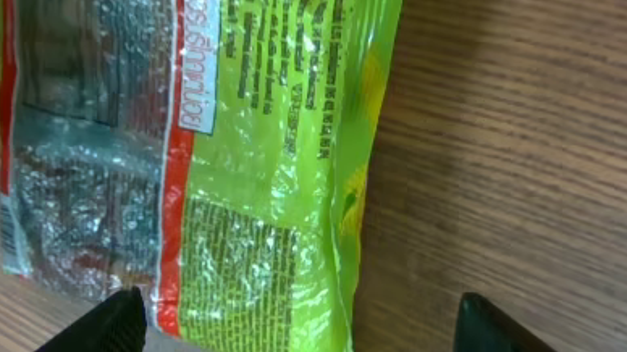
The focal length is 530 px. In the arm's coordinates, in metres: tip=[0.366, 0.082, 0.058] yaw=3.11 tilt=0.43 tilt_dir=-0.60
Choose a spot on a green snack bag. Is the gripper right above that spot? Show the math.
Green snack bag: pixel (194, 58)
Going straight down, the gripper lands at: (367, 220)
Gap right in the image ~ -0.050 m
Gap up in the image ~ 0.041 m
Image right, in the arm's axes = (cos(yaw), sin(yaw)) = (cos(3.11), sin(3.11)) = (-1.000, 0.032)
Image up, in the arm's axes = (-sin(yaw), cos(yaw)) = (-0.032, -1.000)
Move = gap right * image right + gap up * image up = -0.050 * (-1.000, 0.032) + 0.041 * (-0.032, -1.000) = (0.049, -0.043) m
Target = tip + move = (0.366, 0.082) + (0.049, -0.043) = (0.415, 0.039) m
Distance to move = sqrt(0.049**2 + (-0.043)**2) = 0.065 m
Lined up (within 0.02 m)? 0.065 >= 0.02, so no
